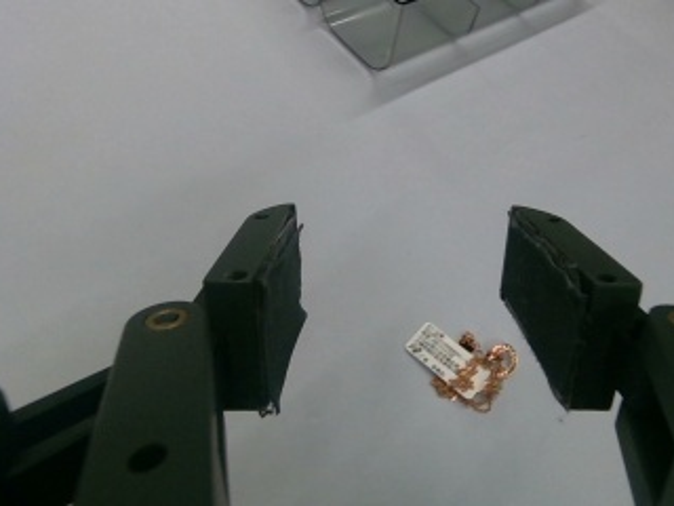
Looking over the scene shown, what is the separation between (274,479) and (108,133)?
0.524ft

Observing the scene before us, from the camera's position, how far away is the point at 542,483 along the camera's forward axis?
5.96 inches

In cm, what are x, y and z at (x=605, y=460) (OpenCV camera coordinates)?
(9.7, 7.5, 15.7)

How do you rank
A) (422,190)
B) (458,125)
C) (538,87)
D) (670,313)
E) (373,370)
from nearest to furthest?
(670,313)
(373,370)
(422,190)
(458,125)
(538,87)

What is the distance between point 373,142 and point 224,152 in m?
0.070

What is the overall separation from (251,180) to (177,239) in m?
0.040

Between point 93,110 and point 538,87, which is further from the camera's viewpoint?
point 538,87

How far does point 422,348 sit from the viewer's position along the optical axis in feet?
0.562

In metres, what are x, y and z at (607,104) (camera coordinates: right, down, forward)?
(0.158, -0.087, 0.253)

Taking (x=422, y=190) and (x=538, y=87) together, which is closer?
(x=422, y=190)

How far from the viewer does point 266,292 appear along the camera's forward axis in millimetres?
81

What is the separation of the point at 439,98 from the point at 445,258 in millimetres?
99

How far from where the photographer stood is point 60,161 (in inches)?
7.78

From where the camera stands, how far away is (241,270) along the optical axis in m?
0.082

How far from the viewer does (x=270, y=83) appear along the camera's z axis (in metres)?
0.233

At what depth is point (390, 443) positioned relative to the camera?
0.154 metres

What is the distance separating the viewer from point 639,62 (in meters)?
0.276
